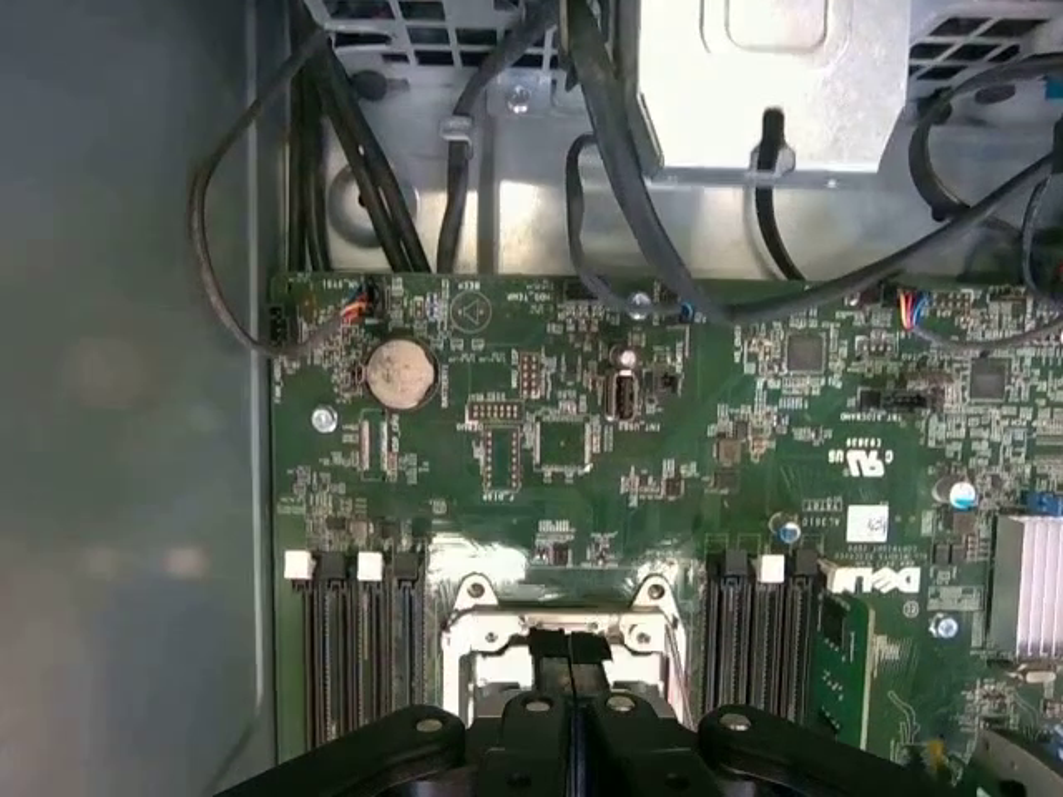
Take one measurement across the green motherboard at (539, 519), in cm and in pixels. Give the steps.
Physical size: about 22.8 cm
Opposite edges: (274, 513), (995, 531)
Size in pixels = sqrt((995 - 274)^2 + (531 - 513)^2) = 721 px
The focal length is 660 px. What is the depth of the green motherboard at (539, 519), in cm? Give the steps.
Distance from the camera = focal length * physical size / size in pixels = 660 * 22.8 / 721 = 20.9 cm
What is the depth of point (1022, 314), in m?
0.203
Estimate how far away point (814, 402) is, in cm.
20.4
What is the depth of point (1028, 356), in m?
0.204
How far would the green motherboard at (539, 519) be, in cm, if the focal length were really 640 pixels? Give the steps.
Distance from the camera = focal length * physical size / size in pixels = 640 * 22.8 / 721 = 20.2 cm
